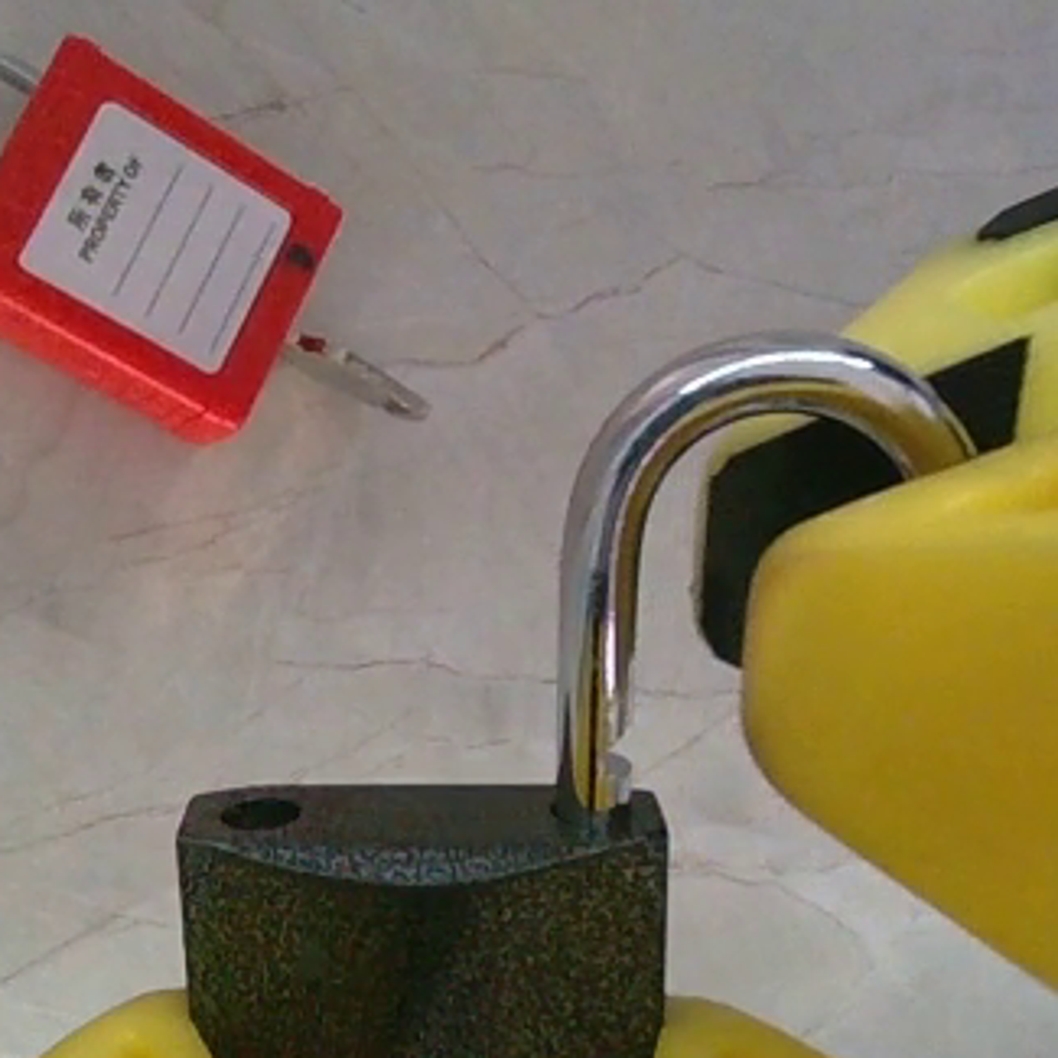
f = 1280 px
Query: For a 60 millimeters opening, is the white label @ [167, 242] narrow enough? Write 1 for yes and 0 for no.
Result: 1
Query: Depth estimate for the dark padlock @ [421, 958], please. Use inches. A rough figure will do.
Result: The dark padlock @ [421, 958] sits about 3 inches away.
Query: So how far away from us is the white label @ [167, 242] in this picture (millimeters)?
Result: I'd estimate 176 millimeters.
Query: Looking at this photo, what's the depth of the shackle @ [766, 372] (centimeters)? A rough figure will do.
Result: Around 8 centimeters.
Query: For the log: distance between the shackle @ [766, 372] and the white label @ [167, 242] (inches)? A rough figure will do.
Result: approx 5 inches
